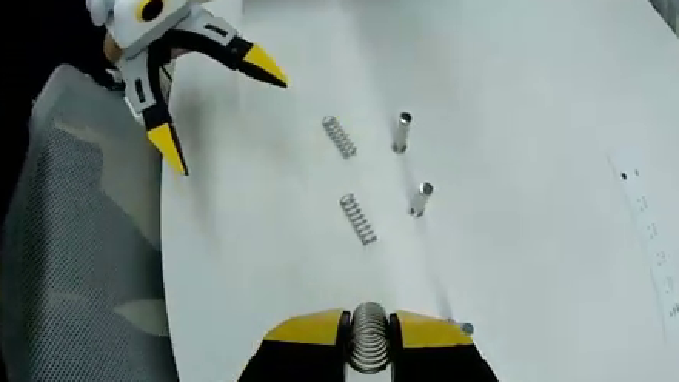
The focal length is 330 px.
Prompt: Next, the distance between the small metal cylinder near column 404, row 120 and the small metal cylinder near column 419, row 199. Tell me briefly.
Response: Looks like 7.5 centimetres.

